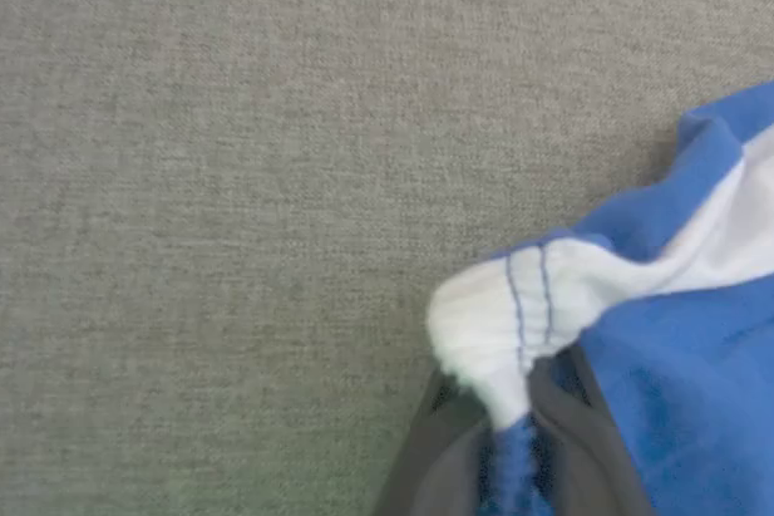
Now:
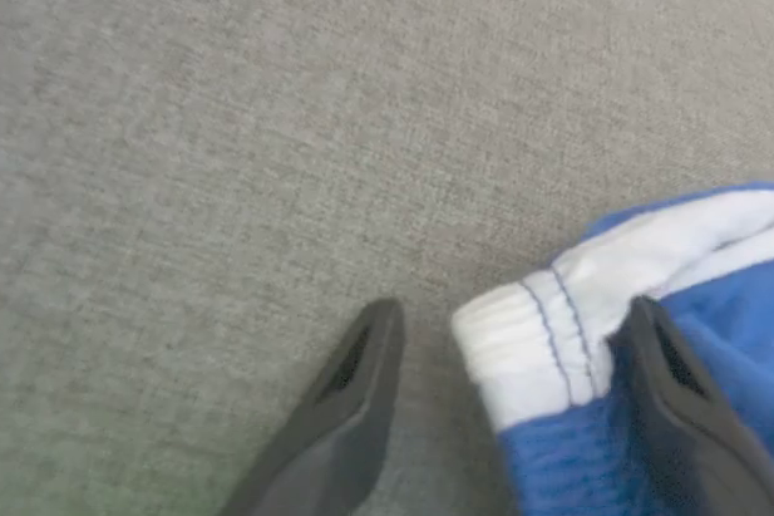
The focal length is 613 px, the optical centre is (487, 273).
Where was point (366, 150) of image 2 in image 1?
[59, 38]
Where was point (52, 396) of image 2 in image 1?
out of view
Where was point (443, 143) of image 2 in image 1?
[132, 11]
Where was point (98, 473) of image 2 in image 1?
out of view
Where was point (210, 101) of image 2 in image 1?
out of view
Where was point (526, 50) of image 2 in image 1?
out of view
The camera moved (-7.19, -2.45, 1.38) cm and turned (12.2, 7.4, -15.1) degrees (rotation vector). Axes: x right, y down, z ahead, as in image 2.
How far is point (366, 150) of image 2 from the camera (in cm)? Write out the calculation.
Same point in image 1: (59, 38)
Lens distortion: too large to triangulate
Depth ≈ 11.1 cm
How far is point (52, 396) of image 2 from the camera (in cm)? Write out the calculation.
Same point in image 1: out of view, so can't triangulate
Depth ≈ 7.7 cm
